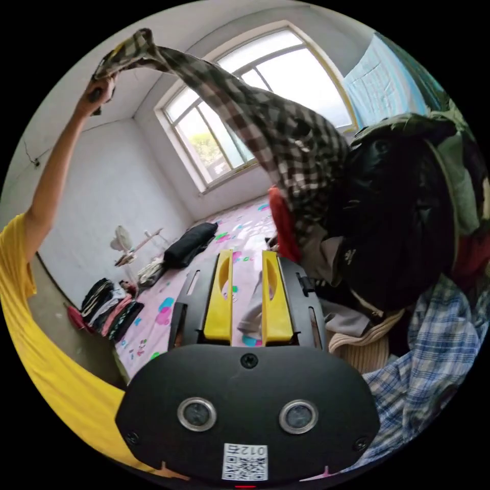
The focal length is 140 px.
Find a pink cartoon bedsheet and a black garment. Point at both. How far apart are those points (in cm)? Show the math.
Pink cartoon bedsheet: at (244, 228), depth ≈ 109.1 cm
Black garment: at (194, 240), depth ≈ 114.3 cm
Gap across the image ≈ 42.2 cm
Depth gap = 114.3 − 109.1 = 5.2 cm
Distance = √(gap across the image² + depth gap²) = √(42.2² + 5.2²) = 42.5 cm
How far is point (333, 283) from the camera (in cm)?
29.6
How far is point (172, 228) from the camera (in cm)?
214.7
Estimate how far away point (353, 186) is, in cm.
22.7
